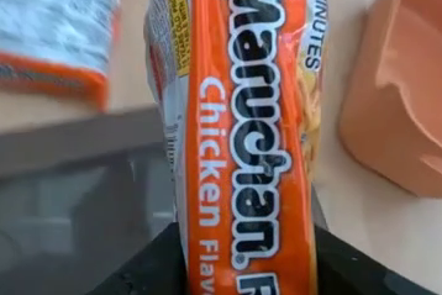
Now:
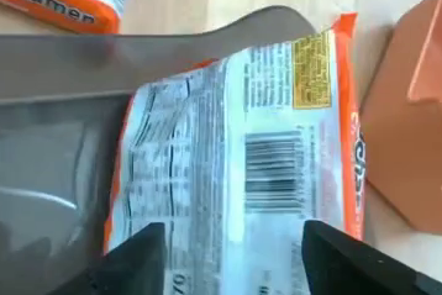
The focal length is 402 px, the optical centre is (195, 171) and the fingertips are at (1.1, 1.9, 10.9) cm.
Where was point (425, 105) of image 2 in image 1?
[387, 90]
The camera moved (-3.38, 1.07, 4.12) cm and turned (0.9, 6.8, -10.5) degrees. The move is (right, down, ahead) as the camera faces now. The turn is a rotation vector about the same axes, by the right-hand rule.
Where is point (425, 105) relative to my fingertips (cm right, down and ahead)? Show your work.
Same point in image 1: (387, 90)
Lens distortion: small
Corrected for the turn = (387, 90) rotated by (-0.9, -6.8, 10.5) degrees = (341, 131)
Disparity in x = 341 - 425 = -84 px
Pixels from centre = 341 - 195 = 146 px
Depth = (focal length · move right - pixels from centre · move ahead) / disparity = (402 · (-3.38) - 146 · 4.12) / (-84) = (-1358.76 - 601.52) / (-84) = -1960.28 / (-84) = 23.3 cm
Right of the camera ≈ 13.5 cm
Down from the camera ≈ -3.8 cm
Offset = (right, down, depth) - fingertips = (13.5, -3.8, 23.3) - (1.1, 1.9, 10.9) = (12.4, -5.7, 12.4) cm
If I closed now, would that point be between the fingertips? no
